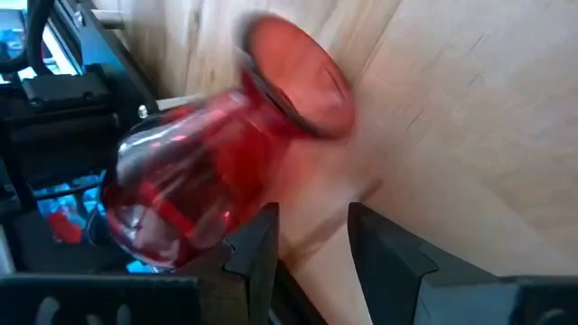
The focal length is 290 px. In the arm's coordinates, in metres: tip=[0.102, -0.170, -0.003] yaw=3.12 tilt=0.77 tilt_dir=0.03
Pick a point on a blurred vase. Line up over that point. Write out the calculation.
Blurred vase: at (194, 190)
Spot straight below the gripper: (343, 200)
Offset right in the picture ≈ -0.036 m
Offset up in the picture ≈ 0.008 m
Picture right, in the arm's axes = (cos(yaw), sin(yaw)) = (cos(3.12), sin(3.12)) = (-1.000, 0.022)
Picture up, in the arm's axes = (-sin(yaw), cos(yaw)) = (-0.022, -1.000)
Move = offset right * picture right + offset up * picture up = -0.036 * (-1.000, 0.022) + 0.008 * (-0.022, -1.000) = (0.036, -0.009) m
Goal = tip + move = (0.102, -0.170) + (0.036, -0.009) = (0.138, -0.179) m
Distance to move = sqrt(0.036^2 + (-0.009)^2) = 0.037 m
Lined up to begin with (within 0.02 m)? 0.037 >= 0.02, so no
